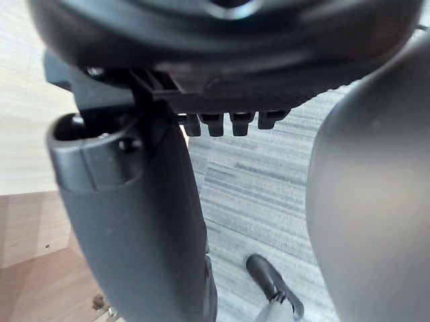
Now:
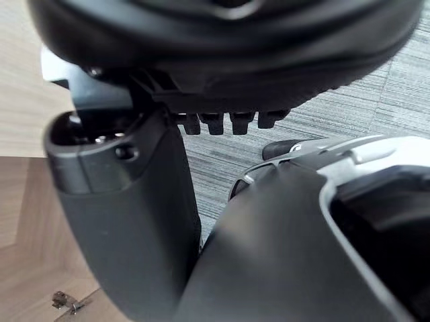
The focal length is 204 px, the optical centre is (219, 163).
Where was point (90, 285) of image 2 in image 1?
hidden
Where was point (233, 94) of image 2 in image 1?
on the gripper
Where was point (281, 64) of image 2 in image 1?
on the gripper
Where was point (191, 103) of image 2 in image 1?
on the gripper
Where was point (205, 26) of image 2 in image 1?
on the gripper
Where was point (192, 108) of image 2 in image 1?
on the gripper
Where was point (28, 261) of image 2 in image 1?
[76, 265]
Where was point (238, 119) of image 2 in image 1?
on the gripper
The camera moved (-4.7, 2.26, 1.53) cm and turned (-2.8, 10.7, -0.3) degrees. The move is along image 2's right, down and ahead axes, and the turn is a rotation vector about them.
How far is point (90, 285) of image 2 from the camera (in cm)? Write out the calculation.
Match in image 1: hidden, so can't triangulate
Depth by eye ≈ 60.4 cm
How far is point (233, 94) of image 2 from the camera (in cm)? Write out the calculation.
Match in image 1: it moves with the camera, so can't triangulate
Depth by eye ≈ 6.4 cm
